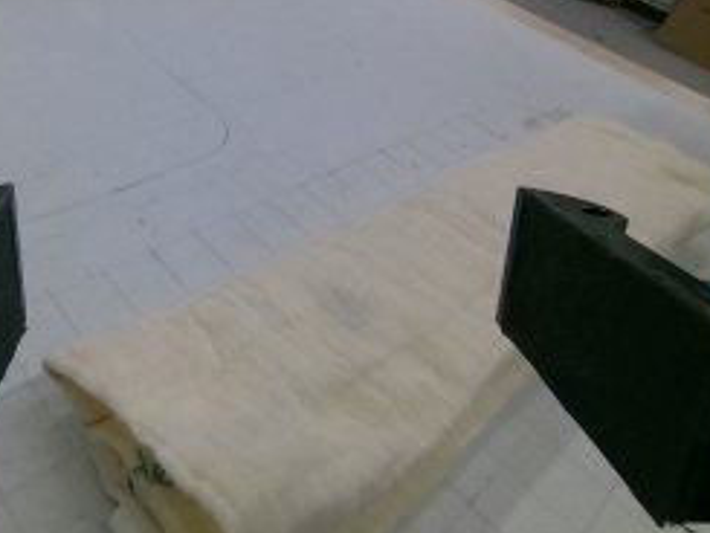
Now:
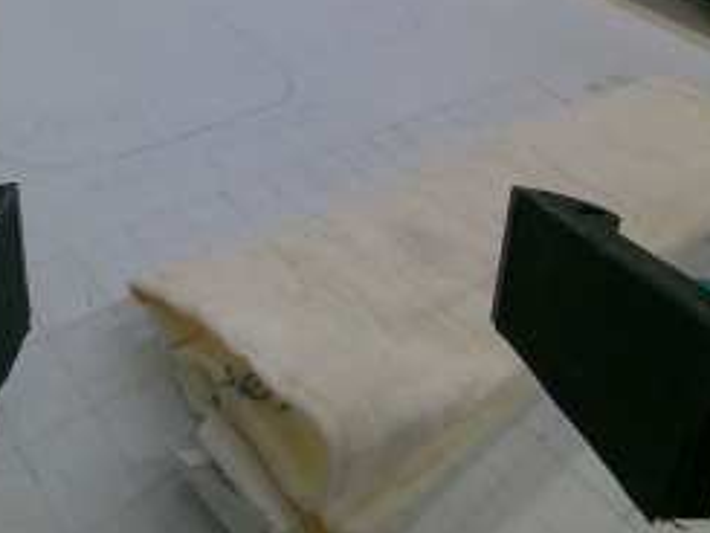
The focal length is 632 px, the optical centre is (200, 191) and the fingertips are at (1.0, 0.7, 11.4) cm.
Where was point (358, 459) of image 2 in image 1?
out of view
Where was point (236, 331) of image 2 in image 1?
[144, 417]
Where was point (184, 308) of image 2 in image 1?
[93, 391]
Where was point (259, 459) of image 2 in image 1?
out of view
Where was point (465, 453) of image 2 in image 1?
[390, 525]
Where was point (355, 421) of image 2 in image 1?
[260, 515]
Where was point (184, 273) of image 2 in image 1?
[97, 350]
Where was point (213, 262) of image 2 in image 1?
[130, 335]
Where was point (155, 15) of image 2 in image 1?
[93, 62]
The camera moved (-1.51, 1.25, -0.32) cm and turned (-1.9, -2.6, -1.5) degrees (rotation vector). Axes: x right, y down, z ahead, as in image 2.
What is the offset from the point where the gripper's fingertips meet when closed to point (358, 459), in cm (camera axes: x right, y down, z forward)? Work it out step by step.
Match in image 1: out of view, so can't triangulate
Depth by eye ≈ 12.7 cm
Right of the camera = (x - centre x) · depth / focal length = (358 - 200) · 12.7 / 632 = 3.2 cm
Down from the camera = (y - centre y) · depth / focal length = (459 - 191) · 12.7 / 632 = 5.4 cm
Offset = (right, down, depth) - fingertips = (3.2, 5.4, 12.7) - (1.0, 0.7, 11.4) = (2.2, 4.7, 1.3) cm
Between the fingers? no
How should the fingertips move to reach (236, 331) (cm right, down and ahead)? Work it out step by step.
Match in image 1: (144, 417)
Lens distortion: small
With the camera's turn undone = (144, 417) rotated by (1.9, 2.6, 1.5) degrees = (168, 392)
Parallax in x = 168 - 236 = -68 px
Pixels from centre = 168 - 200 = -32 px
Depth = (focal length · move right - pixels from centre · move ahead) / parallax = (632 · (-1.51) - (-32) · (-0.32)) / (-68) = (-954.32 - 10.24) / (-68) = -964.56 / (-68) = 14.2 cm
Right of the camera = (x - centre x) · depth / focal length = (236 - 200) · 14.2 / 632 = 0.8 cm
Down from the camera = (y - centre y) · depth / focal length = (331 - 191) · 14.2 / 632 = 3.1 cm
Offset = (right, down, depth) - fingertips = (0.8, 3.1, 14.2) - (1.0, 0.7, 11.4) = (-0.2, 2.4, 2.8) cm
Between the fingers? no
